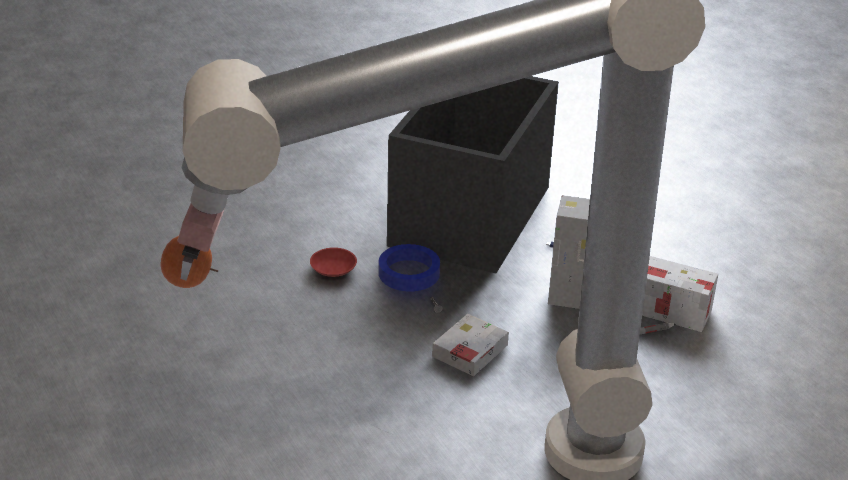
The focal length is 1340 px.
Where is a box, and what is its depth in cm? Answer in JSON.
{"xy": [470, 344], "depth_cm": 205.1}
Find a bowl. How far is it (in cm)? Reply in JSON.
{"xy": [333, 261], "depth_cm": 226.4}
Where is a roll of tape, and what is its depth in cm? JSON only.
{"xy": [404, 279], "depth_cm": 219.3}
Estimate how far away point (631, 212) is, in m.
1.623
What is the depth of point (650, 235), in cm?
166.9
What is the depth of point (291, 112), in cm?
147.4
